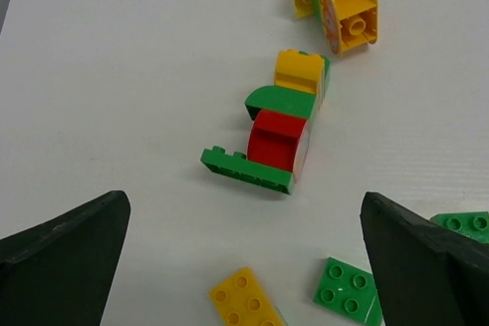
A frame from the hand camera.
1. If you kept only the pixel columns with index above width / 2, would the green square brick near (x=472, y=225) still be visible?
yes
2. On a centred gripper, which side is a bumper pad against the green square brick near (x=472, y=225) least needed, left or right?
left
